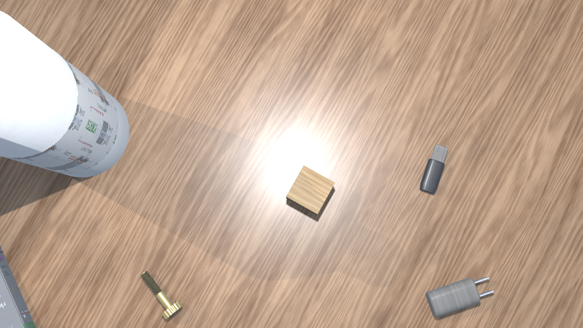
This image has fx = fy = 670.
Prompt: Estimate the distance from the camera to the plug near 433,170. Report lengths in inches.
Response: 24.9 in

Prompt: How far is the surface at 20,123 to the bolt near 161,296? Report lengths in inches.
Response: 9.8 in

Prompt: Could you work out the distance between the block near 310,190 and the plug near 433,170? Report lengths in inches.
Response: 4.7 in

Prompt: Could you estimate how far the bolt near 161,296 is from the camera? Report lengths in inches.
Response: 24.4 in

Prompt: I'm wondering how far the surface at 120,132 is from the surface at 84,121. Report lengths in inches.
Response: 3.9 in

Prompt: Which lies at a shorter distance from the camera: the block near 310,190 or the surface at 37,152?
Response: the surface at 37,152

